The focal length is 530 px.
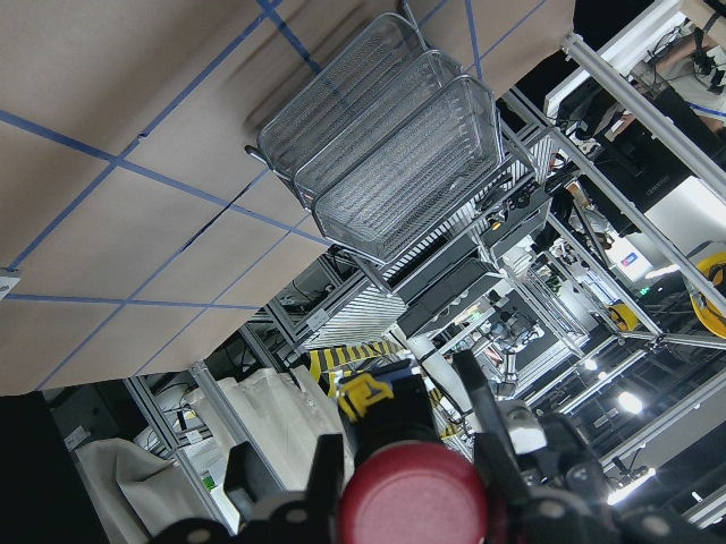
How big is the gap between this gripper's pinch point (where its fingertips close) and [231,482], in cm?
16.7

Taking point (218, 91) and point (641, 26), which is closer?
point (218, 91)

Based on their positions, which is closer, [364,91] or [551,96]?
[364,91]

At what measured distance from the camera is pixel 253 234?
3.174ft

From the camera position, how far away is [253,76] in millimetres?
627

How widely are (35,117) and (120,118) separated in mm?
84

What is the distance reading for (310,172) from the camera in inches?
26.58

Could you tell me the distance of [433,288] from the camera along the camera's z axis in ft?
6.764

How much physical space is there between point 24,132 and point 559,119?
1850mm

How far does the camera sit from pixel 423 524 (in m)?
0.130

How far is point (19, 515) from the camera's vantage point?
1.276 m

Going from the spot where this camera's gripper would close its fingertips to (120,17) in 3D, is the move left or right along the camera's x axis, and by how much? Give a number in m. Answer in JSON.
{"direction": "left", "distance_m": 0.228}

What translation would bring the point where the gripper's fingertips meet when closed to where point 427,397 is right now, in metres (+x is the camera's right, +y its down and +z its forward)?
(0.007, -0.018, 0.009)

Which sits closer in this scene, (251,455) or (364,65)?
(251,455)

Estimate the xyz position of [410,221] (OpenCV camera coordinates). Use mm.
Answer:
(78, -93, 925)

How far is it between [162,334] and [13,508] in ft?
2.166

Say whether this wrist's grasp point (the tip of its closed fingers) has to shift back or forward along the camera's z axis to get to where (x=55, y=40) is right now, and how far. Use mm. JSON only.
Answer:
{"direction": "forward", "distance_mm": 279}

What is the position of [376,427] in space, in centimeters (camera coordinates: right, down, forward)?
(0.3, 4.6, 15.9)

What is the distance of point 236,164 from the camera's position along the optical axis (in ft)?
2.474

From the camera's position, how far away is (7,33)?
1.346ft

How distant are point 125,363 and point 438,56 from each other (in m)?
0.855

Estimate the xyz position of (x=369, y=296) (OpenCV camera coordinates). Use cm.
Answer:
(1.3, 8.6, 203.9)

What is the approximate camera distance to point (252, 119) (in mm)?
692

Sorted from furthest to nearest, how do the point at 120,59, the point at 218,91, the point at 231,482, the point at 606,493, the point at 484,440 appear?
the point at 218,91
the point at 120,59
the point at 231,482
the point at 606,493
the point at 484,440

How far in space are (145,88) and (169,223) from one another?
262 millimetres

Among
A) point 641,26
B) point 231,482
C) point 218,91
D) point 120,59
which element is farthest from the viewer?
point 641,26

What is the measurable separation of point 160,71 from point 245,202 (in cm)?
33.2
